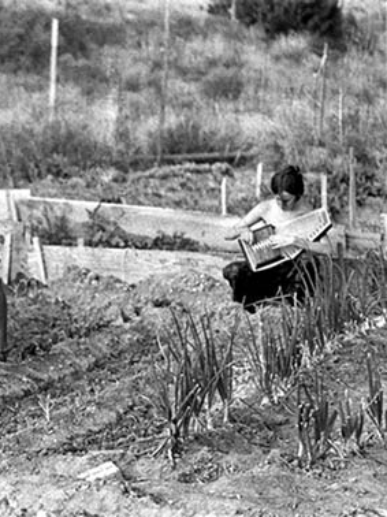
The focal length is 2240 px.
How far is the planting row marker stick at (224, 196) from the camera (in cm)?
1801.0
